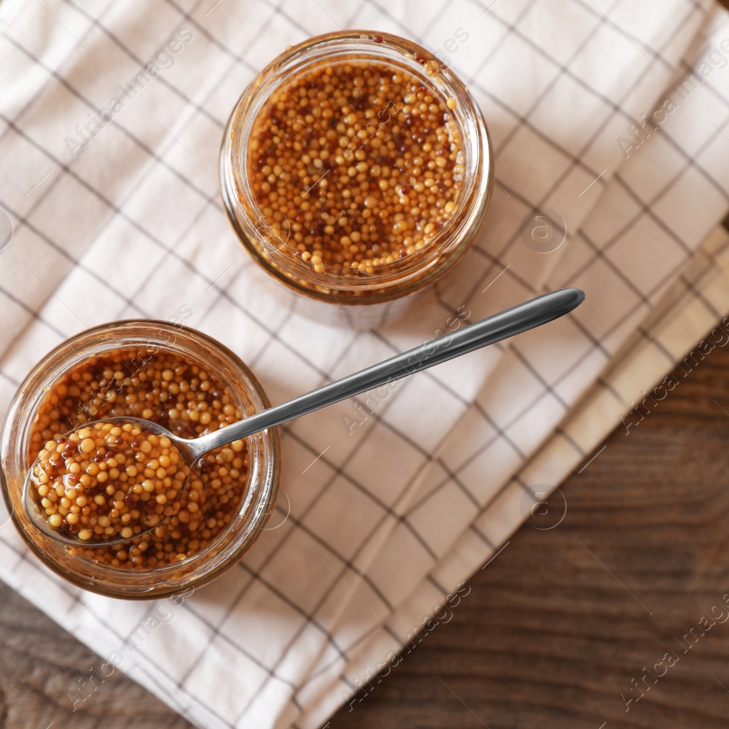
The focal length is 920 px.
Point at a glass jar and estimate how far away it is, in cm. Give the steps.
Location: (280, 237)
Edges: (338, 303), (375, 33)
Span in pixels = √((375 - 338)² + (303 - 33)²) = 273 px
Physical span ≈ 6.9 cm
Distance from the camera = focal length × physical span / span in pixels = 920 × 6.9 / 273 = 23.3 cm
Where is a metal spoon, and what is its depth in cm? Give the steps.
Location: (334, 394)
Edges: (29, 517), (582, 292)
Span in pixels = √((582 - 29)² + (517 - 292)²) = 597 px
Physical span ≈ 14.2 cm
Distance from the camera = focal length × physical span / span in pixels = 920 × 14.2 / 597 = 21.9 cm
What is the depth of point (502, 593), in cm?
27.6
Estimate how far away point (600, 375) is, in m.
0.272
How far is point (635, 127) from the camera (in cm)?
26.1
